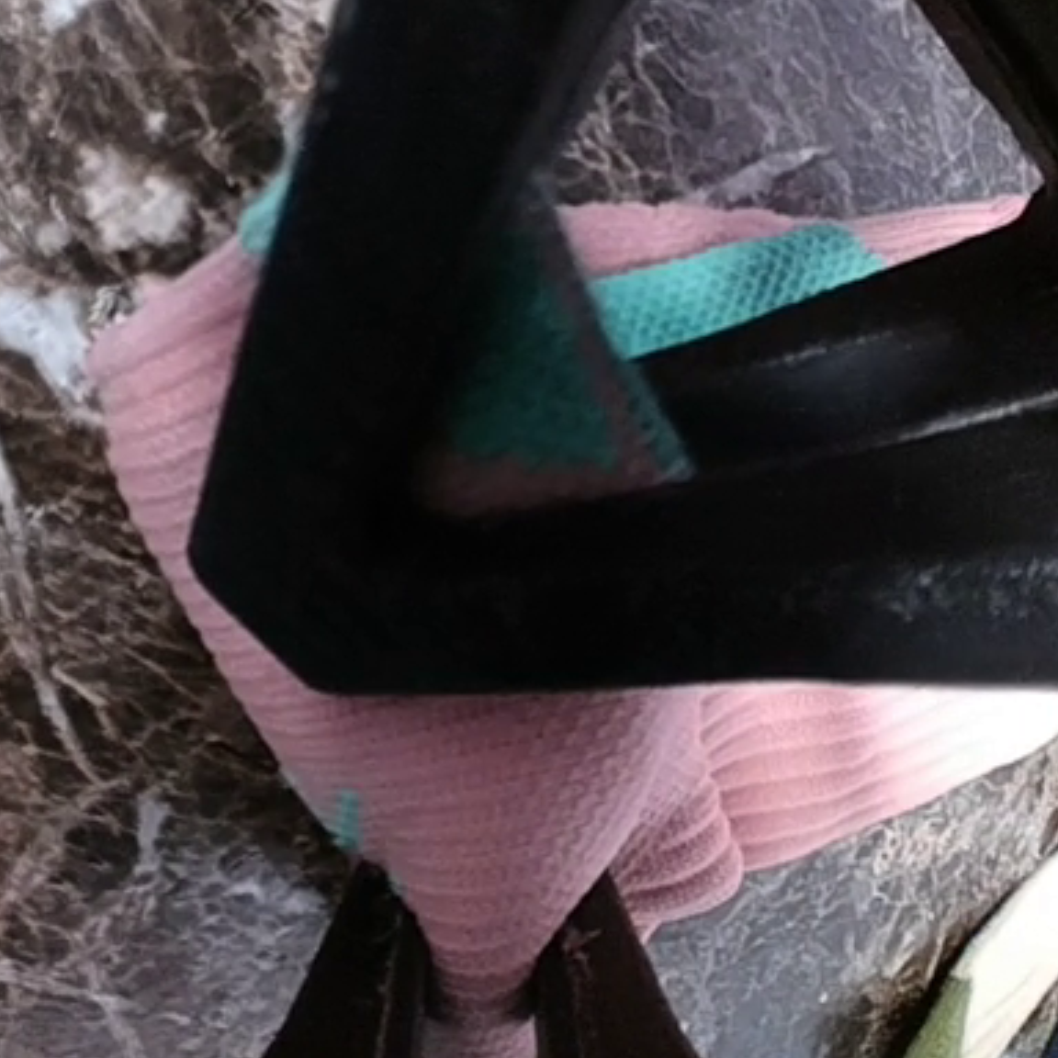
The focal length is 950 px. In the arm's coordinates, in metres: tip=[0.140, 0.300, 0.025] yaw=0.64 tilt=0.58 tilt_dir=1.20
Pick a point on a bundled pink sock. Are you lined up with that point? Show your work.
Bundled pink sock: pixel (491, 803)
Spot straight below the gripper: (412, 841)
Error right in the picture ≈ -0.011 m (as if seen from straight overhead; perspective puts the point's pixel right of the landing spot)
Error up in the picture ≈ 0.029 m
Picture right, in the arm's axes = (cos(yaw), sin(yaw)) = (cos(0.64), sin(0.64)) = (0.802, 0.597)
Picture up, in the arm's axes = (-sin(yaw), cos(yaw)) = (-0.597, 0.802)
Move = error right * picture right + error up * picture up = -0.011 * (0.802, 0.597) + 0.029 * (-0.597, 0.802) = (-0.026, 0.017) m
Target = tip + move = (0.140, 0.300) + (-0.026, 0.017) = (0.114, 0.317) m
Distance to move = sqrt((-0.026)^2 + 0.017^2) = 0.031 m
Lined up (within 0.02 m)? 0.031 >= 0.02, so no
